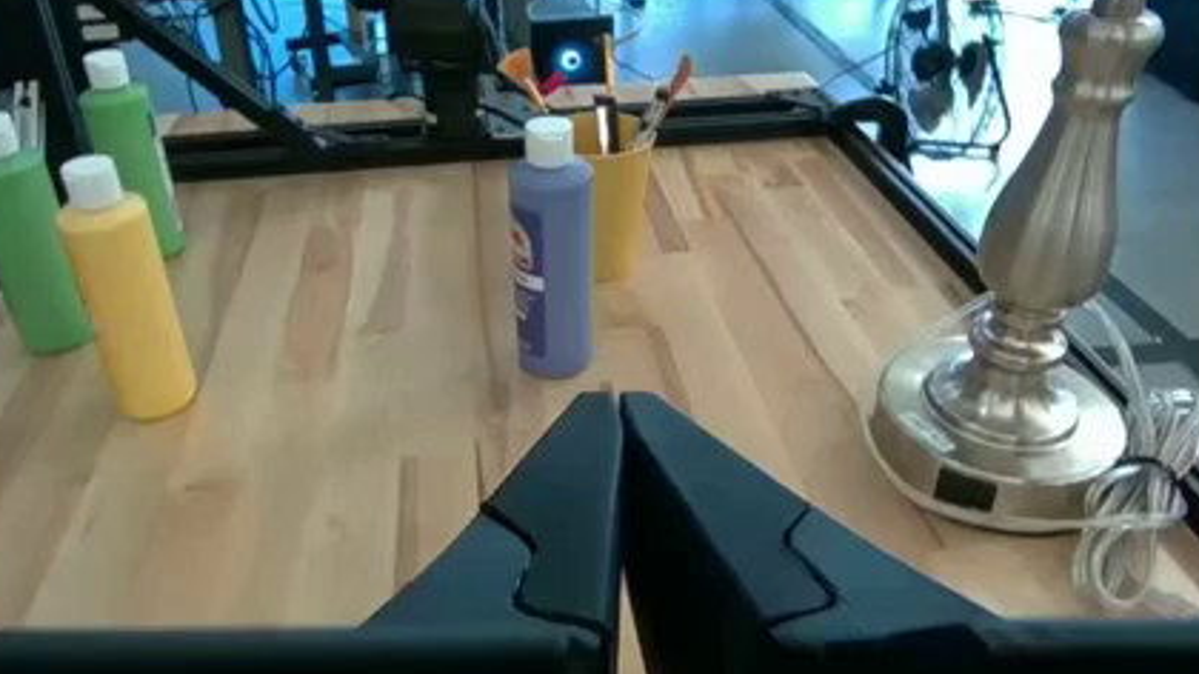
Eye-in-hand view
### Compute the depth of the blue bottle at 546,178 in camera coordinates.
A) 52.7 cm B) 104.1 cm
A

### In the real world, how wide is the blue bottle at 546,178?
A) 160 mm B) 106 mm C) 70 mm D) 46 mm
D

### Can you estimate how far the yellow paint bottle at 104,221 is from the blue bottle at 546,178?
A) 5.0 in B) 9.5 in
B

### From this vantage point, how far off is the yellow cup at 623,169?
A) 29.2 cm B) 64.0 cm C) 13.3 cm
B

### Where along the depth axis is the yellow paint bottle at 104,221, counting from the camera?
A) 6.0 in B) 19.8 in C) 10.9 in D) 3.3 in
B

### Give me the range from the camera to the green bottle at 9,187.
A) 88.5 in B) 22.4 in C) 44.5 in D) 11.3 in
B

